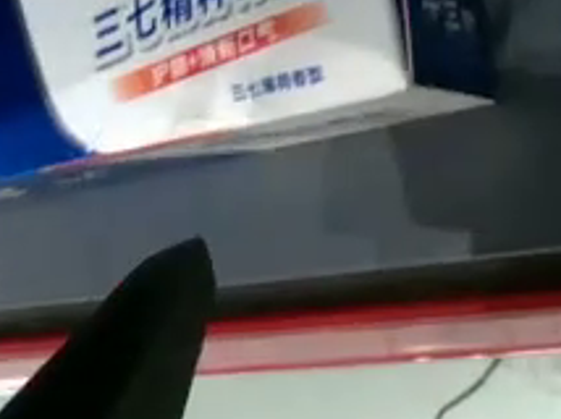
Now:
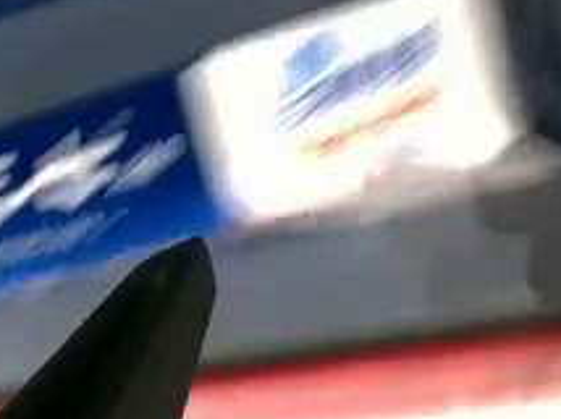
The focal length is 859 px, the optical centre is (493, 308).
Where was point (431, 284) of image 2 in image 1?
[323, 237]
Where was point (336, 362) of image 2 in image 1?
[217, 322]
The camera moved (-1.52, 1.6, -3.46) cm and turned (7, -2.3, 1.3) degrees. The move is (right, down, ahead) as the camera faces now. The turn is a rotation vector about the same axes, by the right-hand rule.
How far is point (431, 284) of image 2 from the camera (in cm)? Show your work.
Match in image 1: (323, 237)
Lens distortion: small
Without the rotation = (323, 237) rotated by (-7, 2.3, -1.3) degrees = (359, 346)
Shift in x = 359 - 431 = -72 px
Pixels from centre = 359 - 493 = -134 px
Depth = (focal length * move right - pixels from centre * move ahead) / shift = (859 * (-1.52) - (-134) * (-3.46)) / (-72) = (-1305.68 - 463.64) / (-72) = -1769.32 / (-72) = 24.6 cm
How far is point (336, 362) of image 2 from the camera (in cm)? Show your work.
Match in image 1: (217, 322)
Lens distortion: small
Without the rotation = (217, 322) rotated by (-7, 2.3, -1.3) degrees = (254, 433)
Shift in x = 254 - 336 = -82 px
Pixels from centre = 254 - 493 = -239 px
Depth = (focal length * move right - pixels from centre * move ahead) / shift = (859 * (-1.52) - (-239) * (-3.46)) / (-82) = (-1305.68 - 826.94) / (-82) = -2132.62 / (-82) = 26.0 cm
